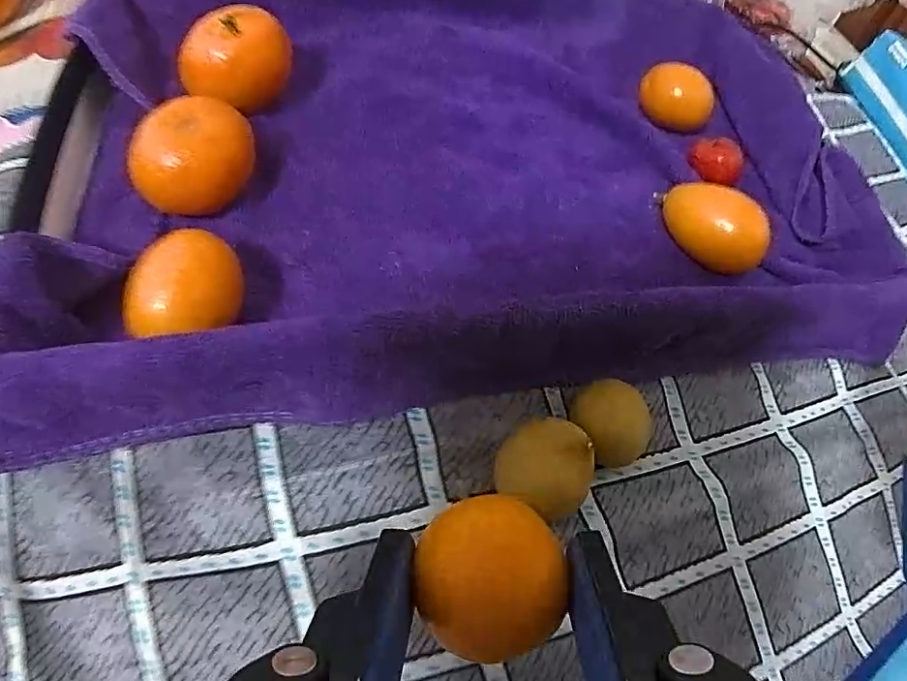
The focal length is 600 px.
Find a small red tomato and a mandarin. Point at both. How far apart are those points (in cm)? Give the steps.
Small red tomato: at (717, 159), depth ≈ 22.0 cm
Mandarin: at (491, 578), depth ≈ 10.2 cm
Offset in the image plane ≈ 16.1 cm
Depth offset = 22.0 - 10.2 = 11.8 cm
Distance = √(offset in the image plane² + depth offset²) = √(16.1² + 11.8²) = 20.0 cm
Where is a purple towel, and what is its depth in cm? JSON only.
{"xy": [448, 220], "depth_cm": 19.3}
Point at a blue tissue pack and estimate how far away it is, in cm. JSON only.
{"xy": [899, 88], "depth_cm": 28.0}
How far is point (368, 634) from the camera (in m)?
0.081
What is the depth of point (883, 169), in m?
0.289
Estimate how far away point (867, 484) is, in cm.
19.5
